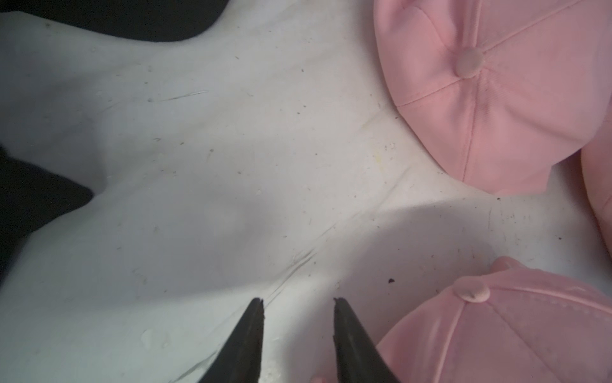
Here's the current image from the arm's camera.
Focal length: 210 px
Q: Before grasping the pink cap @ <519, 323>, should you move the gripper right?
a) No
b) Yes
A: b
